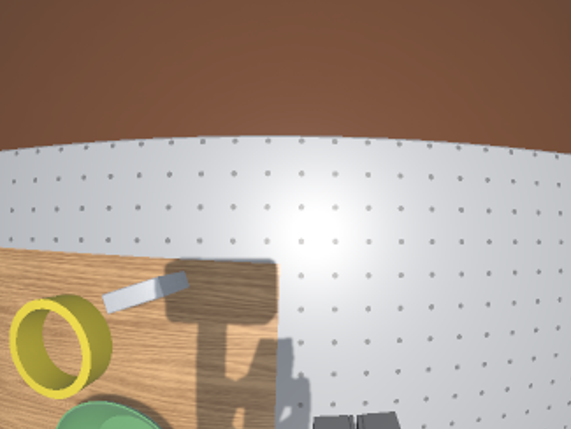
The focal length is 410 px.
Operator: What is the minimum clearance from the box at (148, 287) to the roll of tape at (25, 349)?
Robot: ~0.05 meters.
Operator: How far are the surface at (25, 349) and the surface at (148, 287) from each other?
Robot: ~0.18 meters.
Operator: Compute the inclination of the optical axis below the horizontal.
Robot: ~85 degrees.
